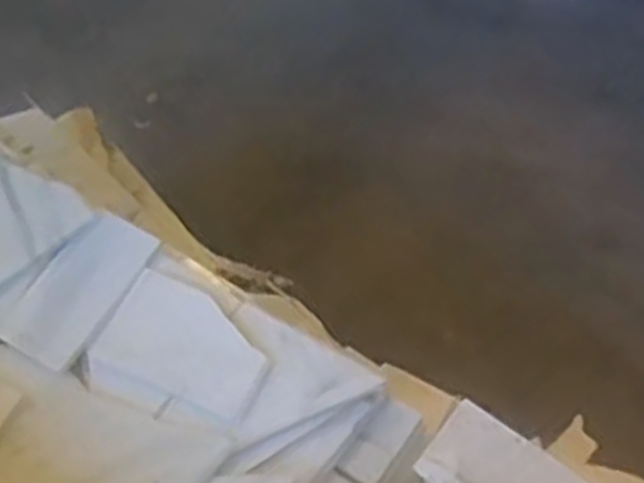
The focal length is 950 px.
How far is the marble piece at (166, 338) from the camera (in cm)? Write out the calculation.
Edge pixels: (108, 322), (259, 389)
Physical size ≈ 13.6 cm
Size in pixels = √((259 − 108)² + (389 − 322)²) = 165 px
Distance from the camera = focal length × physical size ÷ size in pixels = 950 × 13.6 ÷ 165 = 78.3 cm
